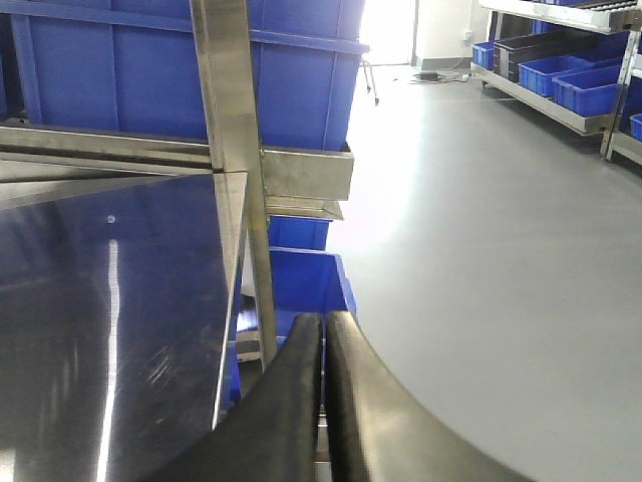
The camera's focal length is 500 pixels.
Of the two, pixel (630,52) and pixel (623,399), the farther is pixel (630,52).
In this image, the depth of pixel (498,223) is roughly 2.2 m.
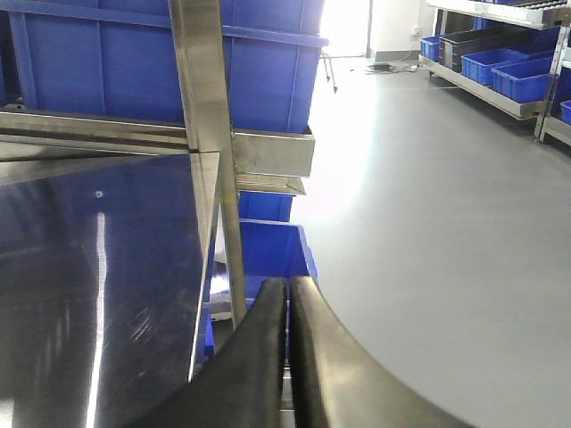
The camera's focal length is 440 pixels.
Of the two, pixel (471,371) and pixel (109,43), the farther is pixel (471,371).
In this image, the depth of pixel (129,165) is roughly 0.6 m.
